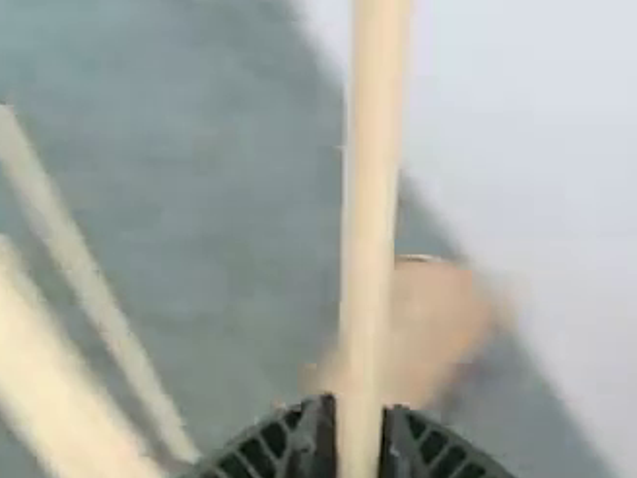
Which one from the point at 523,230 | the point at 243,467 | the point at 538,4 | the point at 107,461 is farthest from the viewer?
the point at 523,230

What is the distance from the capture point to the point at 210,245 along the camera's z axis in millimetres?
450

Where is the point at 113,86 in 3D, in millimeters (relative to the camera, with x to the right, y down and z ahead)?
(-102, -77, 465)

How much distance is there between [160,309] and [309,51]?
0.649ft

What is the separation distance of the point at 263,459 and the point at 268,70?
1.381ft

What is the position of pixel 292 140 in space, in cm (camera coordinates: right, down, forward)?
(-1.4, -5.5, 50.2)

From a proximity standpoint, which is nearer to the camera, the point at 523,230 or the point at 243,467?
the point at 243,467

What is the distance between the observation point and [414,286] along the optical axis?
1.376ft

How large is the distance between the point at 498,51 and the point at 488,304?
13.6cm

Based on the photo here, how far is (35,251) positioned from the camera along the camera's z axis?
0.41 m

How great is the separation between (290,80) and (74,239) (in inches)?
6.59

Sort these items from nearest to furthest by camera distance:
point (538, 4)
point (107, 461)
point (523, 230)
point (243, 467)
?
point (243, 467) < point (107, 461) < point (538, 4) < point (523, 230)

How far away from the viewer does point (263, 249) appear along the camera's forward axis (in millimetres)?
463

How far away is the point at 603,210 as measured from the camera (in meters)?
0.45

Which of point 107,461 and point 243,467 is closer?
point 243,467

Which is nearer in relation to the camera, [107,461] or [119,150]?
[107,461]

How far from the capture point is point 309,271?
0.47 meters

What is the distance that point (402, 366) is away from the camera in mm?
406

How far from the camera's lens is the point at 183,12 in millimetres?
505

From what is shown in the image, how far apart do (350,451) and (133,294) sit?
30.8 centimetres

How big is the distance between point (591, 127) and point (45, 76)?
0.27m

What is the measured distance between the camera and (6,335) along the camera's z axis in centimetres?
38.4

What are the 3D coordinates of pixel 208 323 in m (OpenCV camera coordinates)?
(-0.052, 0.041, 0.431)
